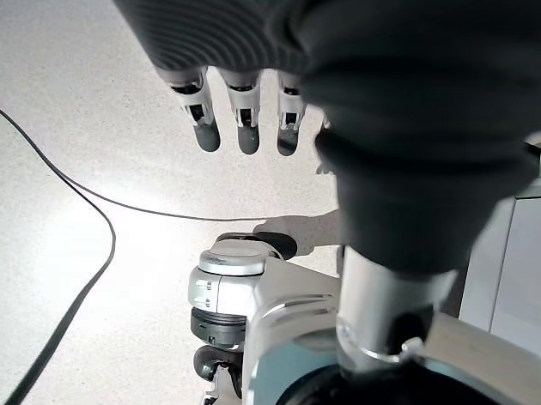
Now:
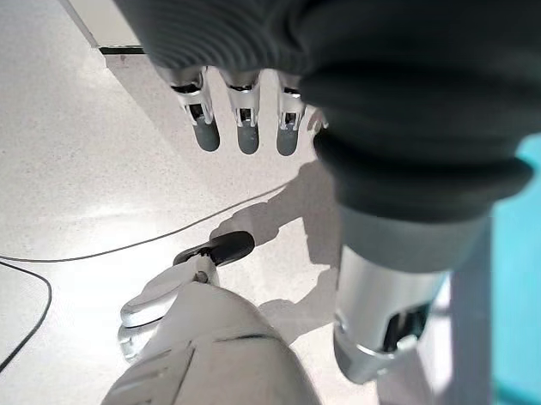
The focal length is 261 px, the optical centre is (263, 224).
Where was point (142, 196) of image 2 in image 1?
[213, 168]
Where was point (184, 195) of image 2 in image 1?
[249, 182]
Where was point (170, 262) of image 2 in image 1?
[211, 237]
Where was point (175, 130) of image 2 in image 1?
[266, 122]
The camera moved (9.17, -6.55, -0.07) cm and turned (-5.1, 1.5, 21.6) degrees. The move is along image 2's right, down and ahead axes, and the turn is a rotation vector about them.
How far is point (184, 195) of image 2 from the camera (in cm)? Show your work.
Same point in image 1: (249, 182)
Lens distortion: small
Corrected for the turn = (249, 182) rotated by (5.1, -1.5, -21.6) degrees = (223, 168)
Shift in x = 223 − 184 = 39 px
Pixels from centre = 223 − 263 = -40 px
Depth = (focal length × move right − pixels from centre × move ahead) ÷ shift = (261 × 9.17 − (-40) × (-0.07)) ÷ 39 = (2393.37 − 2.8) ÷ 39 = 2390.57 ÷ 39 = 61.3 cm
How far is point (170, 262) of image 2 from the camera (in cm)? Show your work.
Same point in image 1: (211, 237)
Lens distortion: small
Corrected for the turn = (211, 237) rotated by (5.1, -1.5, -21.6) degrees = (208, 234)
Shift in x = 208 − 170 = 38 px
Pixels from centre = 208 − 263 = -55 px
Depth = (focal length × move right − pixels from centre × move ahead) ÷ shift = (261 × 9.17 − (-55) × (-0.07)) ÷ 38 = (2393.37 − 3.85) ÷ 38 = 2389.52 ÷ 38 = 62.9 cm
